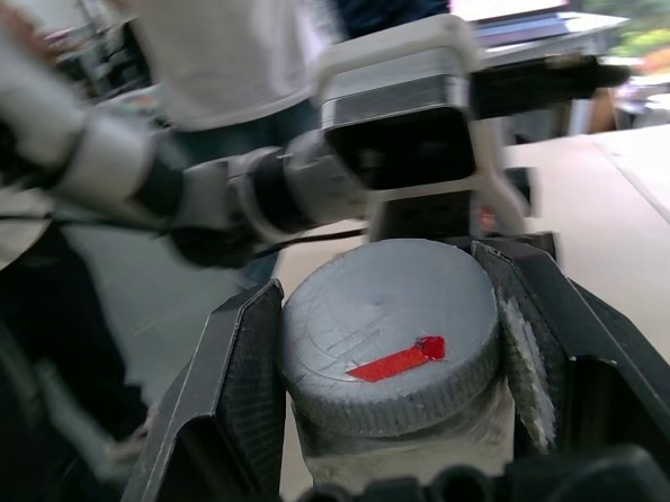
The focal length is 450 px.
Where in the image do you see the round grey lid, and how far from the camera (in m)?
(390, 325), 0.085 m

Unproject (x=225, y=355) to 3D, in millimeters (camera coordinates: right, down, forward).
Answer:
(-17, 16, 70)

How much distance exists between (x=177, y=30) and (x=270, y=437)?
103.3 cm

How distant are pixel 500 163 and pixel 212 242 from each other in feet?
0.724

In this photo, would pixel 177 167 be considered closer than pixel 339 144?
No

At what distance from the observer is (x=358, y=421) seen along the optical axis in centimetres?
7.5

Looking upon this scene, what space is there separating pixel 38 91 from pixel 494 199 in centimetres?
23.9

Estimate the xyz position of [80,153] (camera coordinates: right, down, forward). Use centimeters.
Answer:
(-14.7, -5.7, 25.5)

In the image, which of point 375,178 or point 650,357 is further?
point 375,178

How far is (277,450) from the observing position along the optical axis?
0.079 meters

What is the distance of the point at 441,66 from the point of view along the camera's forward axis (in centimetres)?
11.6

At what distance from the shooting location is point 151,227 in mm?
314

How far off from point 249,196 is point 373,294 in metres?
0.222

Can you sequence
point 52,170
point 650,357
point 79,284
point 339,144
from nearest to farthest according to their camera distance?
point 650,357 < point 339,144 < point 52,170 < point 79,284

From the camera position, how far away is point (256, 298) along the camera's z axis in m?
0.089

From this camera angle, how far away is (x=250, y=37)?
3.086 ft

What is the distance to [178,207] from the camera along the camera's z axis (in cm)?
30.9

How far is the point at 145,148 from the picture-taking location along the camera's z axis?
11.17 inches
